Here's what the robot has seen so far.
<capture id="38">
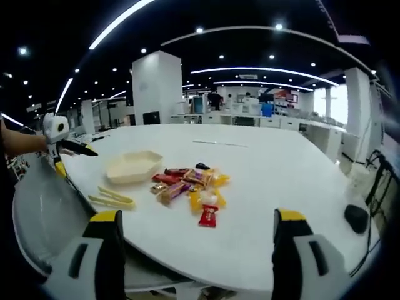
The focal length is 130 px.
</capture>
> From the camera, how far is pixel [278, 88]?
Roughly 14.7 feet
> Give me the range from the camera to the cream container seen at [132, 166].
Roughly 1.4 feet
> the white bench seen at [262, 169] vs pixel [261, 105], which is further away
Pixel [261, 105]
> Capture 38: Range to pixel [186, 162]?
Roughly 1.5 feet
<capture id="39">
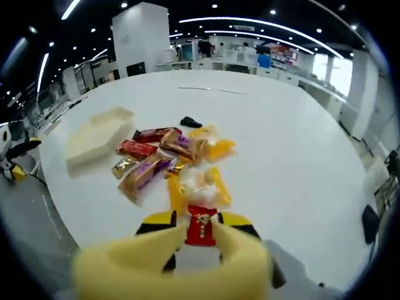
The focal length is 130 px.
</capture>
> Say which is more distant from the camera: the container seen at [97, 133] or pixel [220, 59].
Pixel [220, 59]
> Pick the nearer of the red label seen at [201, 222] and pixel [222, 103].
The red label seen at [201, 222]
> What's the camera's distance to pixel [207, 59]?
Roughly 6.6 feet
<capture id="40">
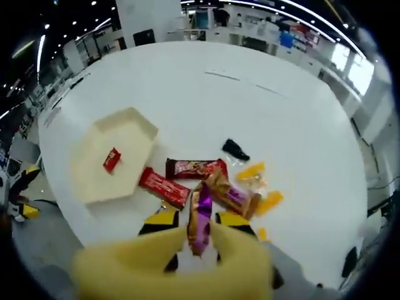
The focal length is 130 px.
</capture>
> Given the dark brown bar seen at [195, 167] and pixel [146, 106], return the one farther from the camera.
Pixel [146, 106]
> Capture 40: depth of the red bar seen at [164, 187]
Roughly 0.6 feet
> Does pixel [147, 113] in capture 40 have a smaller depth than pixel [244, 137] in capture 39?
No
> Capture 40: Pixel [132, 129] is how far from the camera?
Roughly 0.8 feet
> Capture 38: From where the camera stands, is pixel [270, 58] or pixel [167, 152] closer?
Pixel [167, 152]
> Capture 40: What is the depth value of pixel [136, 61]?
Roughly 1.8 feet
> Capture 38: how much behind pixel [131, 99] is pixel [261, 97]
Roughly 5.0 feet
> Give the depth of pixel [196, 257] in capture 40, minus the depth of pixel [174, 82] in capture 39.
-1.5 feet
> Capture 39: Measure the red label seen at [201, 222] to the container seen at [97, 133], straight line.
Roughly 1.1 feet
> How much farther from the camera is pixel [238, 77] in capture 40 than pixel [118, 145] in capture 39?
0.4 feet
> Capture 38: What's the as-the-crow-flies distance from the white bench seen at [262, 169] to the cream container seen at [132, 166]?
Roughly 1.5 feet
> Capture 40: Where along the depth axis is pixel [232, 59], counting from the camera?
Roughly 1.5 feet
